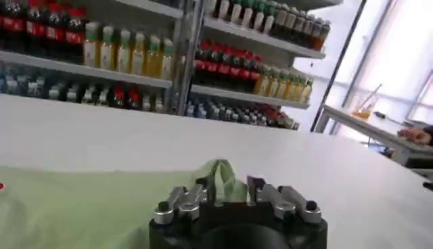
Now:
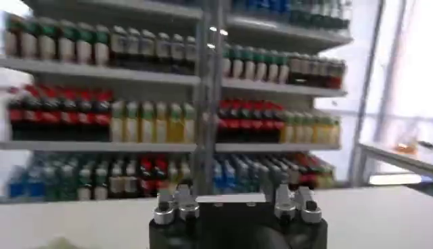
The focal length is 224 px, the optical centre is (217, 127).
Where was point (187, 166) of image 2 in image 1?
[160, 102]
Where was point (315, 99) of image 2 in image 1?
[295, 57]
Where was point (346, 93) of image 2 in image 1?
[324, 56]
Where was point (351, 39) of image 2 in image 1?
[341, 0]
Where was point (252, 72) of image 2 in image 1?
[238, 16]
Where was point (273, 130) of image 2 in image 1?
[249, 80]
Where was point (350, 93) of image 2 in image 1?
[327, 58]
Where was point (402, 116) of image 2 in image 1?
[369, 89]
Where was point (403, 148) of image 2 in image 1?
[359, 113]
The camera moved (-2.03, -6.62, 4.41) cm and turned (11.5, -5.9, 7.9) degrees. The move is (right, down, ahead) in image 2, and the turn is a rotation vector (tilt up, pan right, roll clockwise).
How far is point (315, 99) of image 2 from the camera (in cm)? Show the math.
Same point in image 1: (295, 57)
Lens distortion: small
Corrected for the turn = (295, 57) rotated by (-11.5, 5.9, -7.9) degrees = (310, 91)
Disparity in y = 91 - 99 = -8 px, too small to triangulate
Depth by eye ~ 179.4 cm
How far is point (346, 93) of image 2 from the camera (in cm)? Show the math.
Same point in image 1: (324, 56)
Lens distortion: small
Corrected for the turn = (324, 56) rotated by (-11.5, 5.9, -7.9) degrees = (340, 85)
Disparity in y = 85 - 93 = -8 px, too small to triangulate
Depth by eye ~ 146.5 cm
